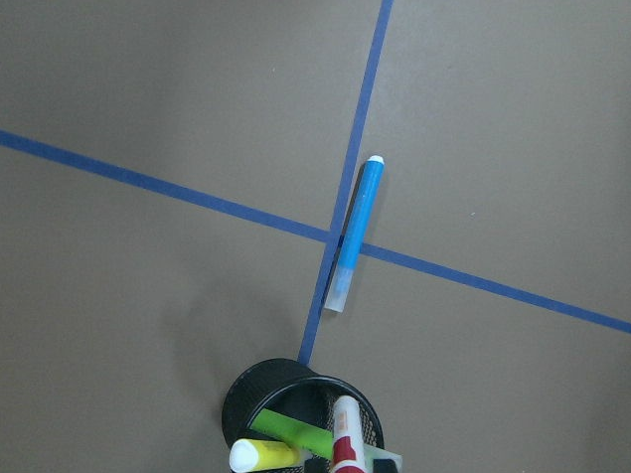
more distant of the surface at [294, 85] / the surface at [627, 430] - the surface at [627, 430]
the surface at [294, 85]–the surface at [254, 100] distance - 3.7 cm
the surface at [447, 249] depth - 41.3 cm
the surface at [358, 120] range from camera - 39.9 cm
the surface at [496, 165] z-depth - 43.8 cm
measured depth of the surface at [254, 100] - 37.4 cm
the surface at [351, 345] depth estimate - 37.8 cm
